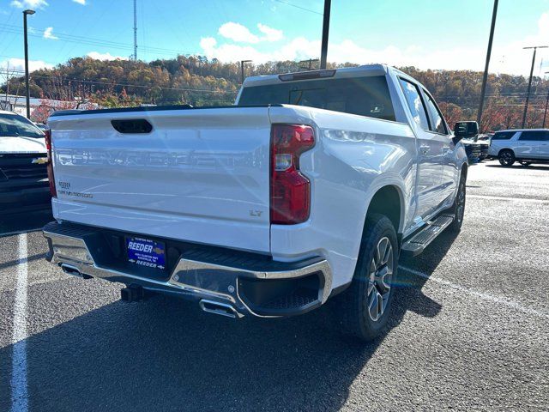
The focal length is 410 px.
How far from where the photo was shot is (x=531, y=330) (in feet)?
10.8

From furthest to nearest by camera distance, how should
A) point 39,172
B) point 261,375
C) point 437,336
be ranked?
point 39,172 > point 437,336 > point 261,375

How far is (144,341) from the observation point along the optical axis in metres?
3.05

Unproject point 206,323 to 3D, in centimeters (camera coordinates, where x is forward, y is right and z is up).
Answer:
(334, -56, -96)

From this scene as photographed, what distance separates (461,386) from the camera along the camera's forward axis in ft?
8.26

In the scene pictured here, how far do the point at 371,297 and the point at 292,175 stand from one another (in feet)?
4.55

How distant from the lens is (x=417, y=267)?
4852 mm

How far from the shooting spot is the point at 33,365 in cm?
273

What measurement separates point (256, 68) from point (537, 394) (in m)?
35.8

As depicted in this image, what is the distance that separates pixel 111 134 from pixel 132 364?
5.08ft

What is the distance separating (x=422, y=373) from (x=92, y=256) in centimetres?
234

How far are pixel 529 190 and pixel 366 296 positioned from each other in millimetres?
11313

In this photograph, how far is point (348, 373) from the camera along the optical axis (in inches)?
104

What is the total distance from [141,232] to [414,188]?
8.01ft

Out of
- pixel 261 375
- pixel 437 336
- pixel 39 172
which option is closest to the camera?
pixel 261 375

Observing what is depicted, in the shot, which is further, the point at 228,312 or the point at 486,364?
the point at 486,364

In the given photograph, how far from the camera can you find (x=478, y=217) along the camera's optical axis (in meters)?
7.77

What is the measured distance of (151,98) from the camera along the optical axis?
51.3 m

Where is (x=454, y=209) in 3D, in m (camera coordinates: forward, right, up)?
(6.19, 2.74, -0.06)

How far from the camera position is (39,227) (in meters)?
6.49

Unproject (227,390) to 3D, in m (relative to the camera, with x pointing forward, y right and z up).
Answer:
(2.47, -0.28, -1.12)

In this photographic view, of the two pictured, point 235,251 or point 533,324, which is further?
point 533,324
